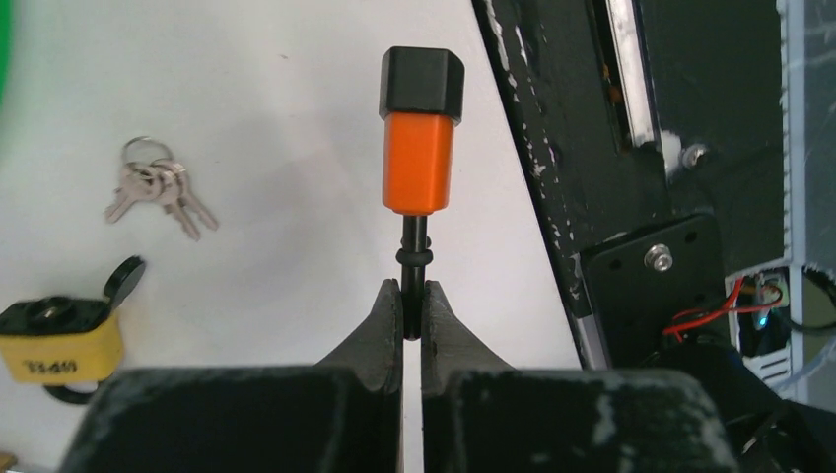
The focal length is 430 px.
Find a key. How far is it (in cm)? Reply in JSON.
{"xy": [189, 201], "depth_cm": 20.5}
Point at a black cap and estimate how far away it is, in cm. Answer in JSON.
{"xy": [422, 76], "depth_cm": 10.6}
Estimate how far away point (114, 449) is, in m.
0.03
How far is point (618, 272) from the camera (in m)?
0.23
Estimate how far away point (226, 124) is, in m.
0.19
